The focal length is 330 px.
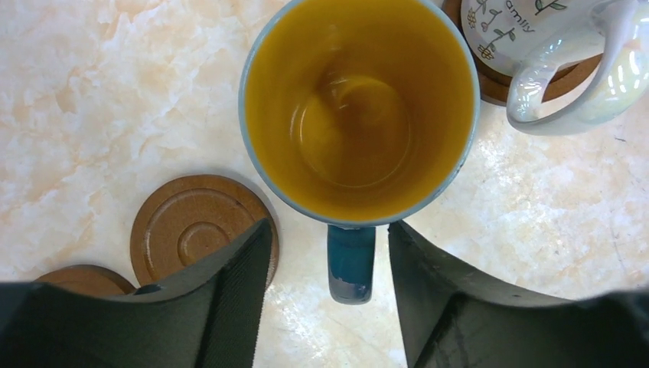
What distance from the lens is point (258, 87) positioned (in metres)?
0.122

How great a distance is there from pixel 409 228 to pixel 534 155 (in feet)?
0.509

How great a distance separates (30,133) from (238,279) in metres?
0.269

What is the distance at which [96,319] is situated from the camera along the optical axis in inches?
1.61

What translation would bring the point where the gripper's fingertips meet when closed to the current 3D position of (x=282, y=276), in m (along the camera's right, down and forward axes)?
(-0.036, 0.049, 0.097)

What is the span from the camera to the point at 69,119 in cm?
25.0

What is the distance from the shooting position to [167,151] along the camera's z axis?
24.6 cm

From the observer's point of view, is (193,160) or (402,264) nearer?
(402,264)

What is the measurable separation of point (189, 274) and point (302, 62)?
0.314 ft

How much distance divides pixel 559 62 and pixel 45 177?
0.360m

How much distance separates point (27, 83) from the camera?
0.822ft

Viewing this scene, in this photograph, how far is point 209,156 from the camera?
244mm

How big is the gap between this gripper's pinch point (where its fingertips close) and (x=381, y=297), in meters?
0.120

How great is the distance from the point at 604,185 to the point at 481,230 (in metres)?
0.091

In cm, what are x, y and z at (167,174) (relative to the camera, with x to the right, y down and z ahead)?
(-12.2, -0.7, 24.7)

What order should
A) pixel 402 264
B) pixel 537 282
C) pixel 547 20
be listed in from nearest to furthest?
1. pixel 402 264
2. pixel 547 20
3. pixel 537 282

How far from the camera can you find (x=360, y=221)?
11.5cm

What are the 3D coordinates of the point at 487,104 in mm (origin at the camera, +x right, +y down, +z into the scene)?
(111, -56, 231)

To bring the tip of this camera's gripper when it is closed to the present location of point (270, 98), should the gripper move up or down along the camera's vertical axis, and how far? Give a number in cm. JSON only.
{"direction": "up", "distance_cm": 5.4}

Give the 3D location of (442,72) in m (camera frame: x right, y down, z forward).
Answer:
(0.041, -0.040, 0.119)

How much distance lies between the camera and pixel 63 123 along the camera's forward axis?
250mm

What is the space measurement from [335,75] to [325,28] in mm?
32

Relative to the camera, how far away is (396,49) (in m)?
0.133

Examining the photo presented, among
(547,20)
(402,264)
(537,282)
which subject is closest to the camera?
(402,264)

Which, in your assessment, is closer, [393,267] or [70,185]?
[393,267]

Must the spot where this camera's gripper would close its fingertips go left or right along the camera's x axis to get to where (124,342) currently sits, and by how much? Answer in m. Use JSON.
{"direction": "left", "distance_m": 0.029}

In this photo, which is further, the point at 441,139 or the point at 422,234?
the point at 422,234
